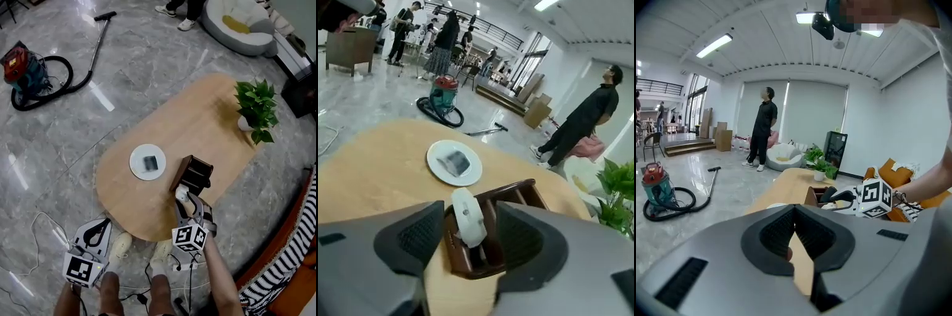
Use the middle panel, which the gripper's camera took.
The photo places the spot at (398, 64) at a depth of 2.1 meters.
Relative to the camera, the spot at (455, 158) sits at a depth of 0.3 meters.
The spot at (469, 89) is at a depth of 3.0 meters.
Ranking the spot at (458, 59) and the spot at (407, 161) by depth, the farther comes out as the spot at (458, 59).
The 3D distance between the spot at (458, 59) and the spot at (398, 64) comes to 1.9 meters.
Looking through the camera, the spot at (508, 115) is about 2.8 meters away.
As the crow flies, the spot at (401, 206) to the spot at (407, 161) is 0.1 meters.
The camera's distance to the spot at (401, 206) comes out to 0.2 meters.
